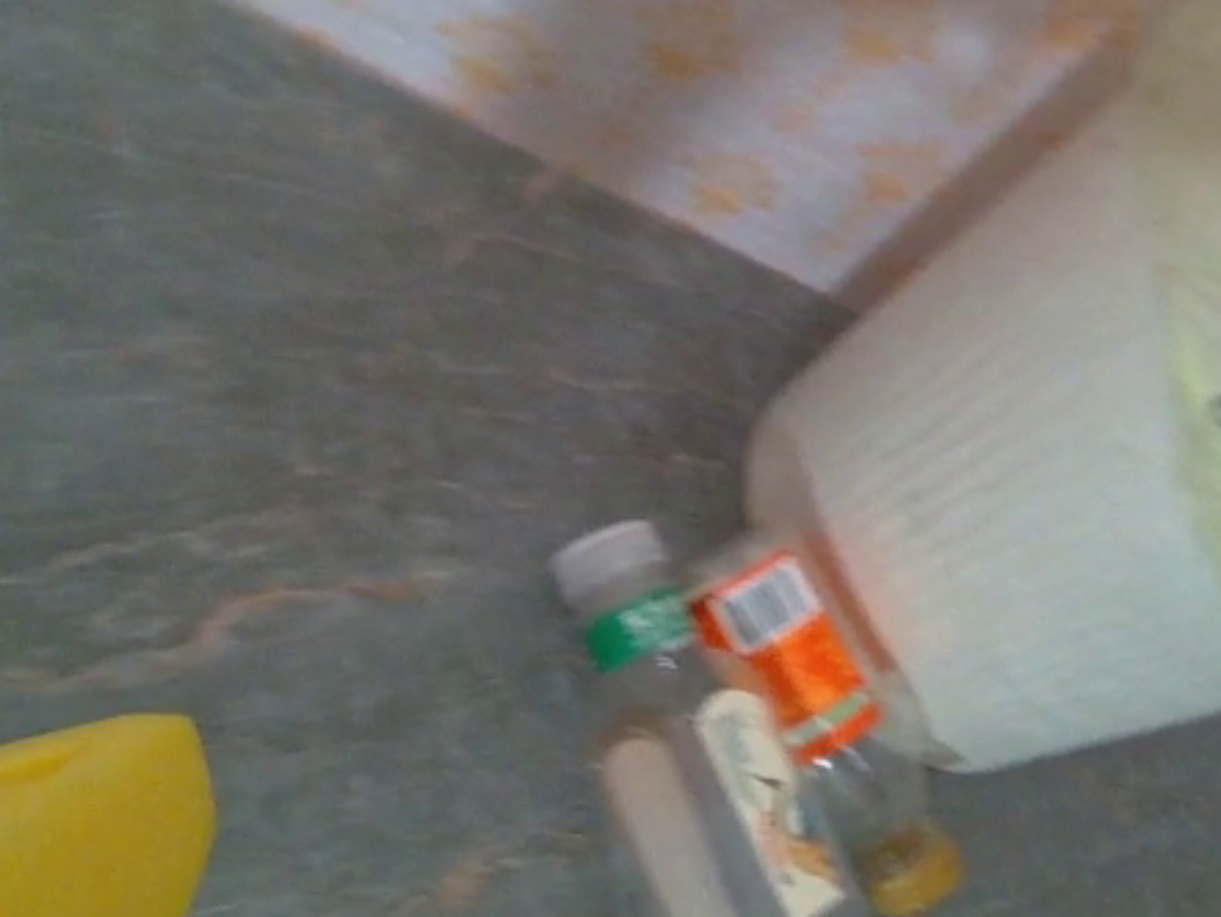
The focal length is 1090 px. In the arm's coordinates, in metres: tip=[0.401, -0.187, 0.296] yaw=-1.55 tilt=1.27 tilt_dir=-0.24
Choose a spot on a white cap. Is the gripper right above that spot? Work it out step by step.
White cap: pixel (622, 548)
Spot straight below the gripper: below the image
Error right in the image: about 0.130 m
Error up in the image: about 0.173 m
Image right, in the arm's axes = (cos(yaw), sin(yaw)) = (cos(-1.55), sin(-1.55)) = (0.021, -1.000)
Image up, in the arm's axes = (-sin(yaw), cos(yaw)) = (1.000, 0.021)
Move = error right * image right + error up * image up = 0.130 * (0.021, -1.000) + 0.173 * (1.000, 0.021) = (0.176, -0.126) m
New position = tip + move = (0.401, -0.187) + (0.176, -0.126) = (0.577, -0.313) m
Distance to move = sqrt(0.176^2 + (-0.126)^2) = 0.216 m
Lined up (within 0.02 m)? 0.216 >= 0.02, so no
